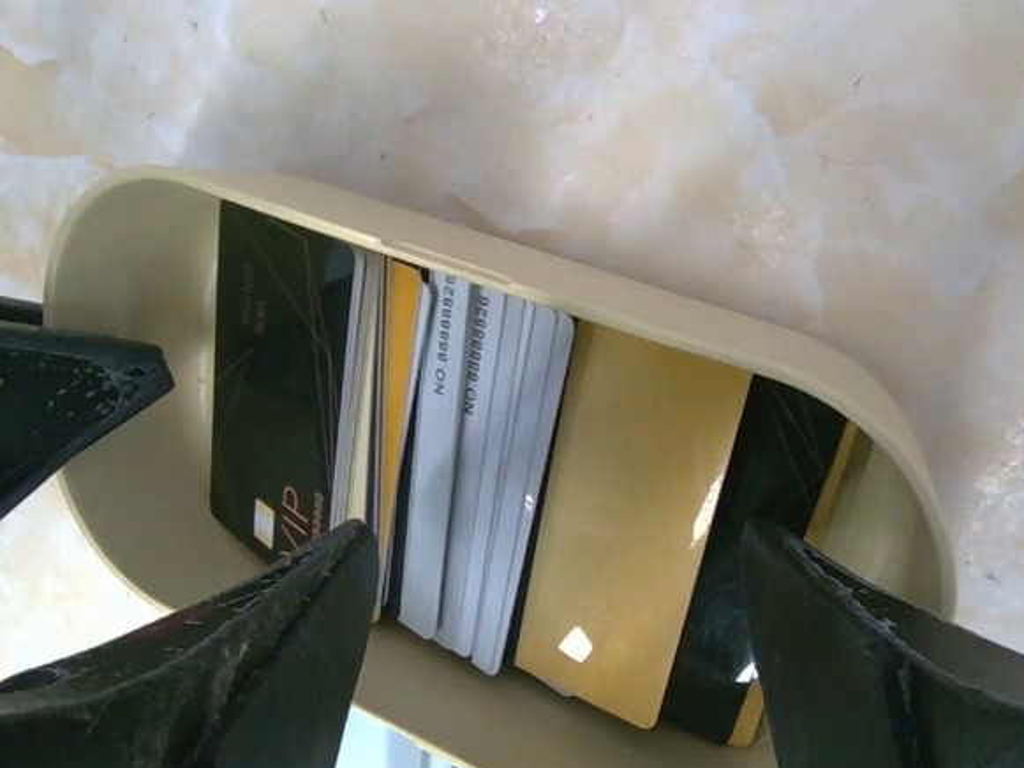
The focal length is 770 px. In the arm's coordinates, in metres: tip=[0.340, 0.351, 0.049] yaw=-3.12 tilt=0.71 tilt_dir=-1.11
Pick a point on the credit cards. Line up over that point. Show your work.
Credit cards: pixel (485, 458)
Going straight down, the gripper lands at: (570, 522)
Error right in the picture ≈ -0.018 m
Error up in the picture ≈ 0.011 m
Picture right, in the arm's axes = (cos(yaw), sin(yaw)) = (cos(-3.12), sin(-3.12)) = (-1.000, -0.022)
Picture up, in the arm's axes = (-sin(yaw), cos(yaw)) = (0.022, -1.000)
Move = error right × picture right + error up × picture up = -0.018 × (-1.000, -0.022) + 0.011 × (0.022, -1.000) = (0.018, -0.011) m
Goal = tip + move = (0.340, 0.351) + (0.018, -0.011) = (0.358, 0.340) m
Length of the move = √(0.018² + (-0.011)²) = 0.021 m
Lined up already (within 0.02 m)? 0.021 ≥ 0.02, so no
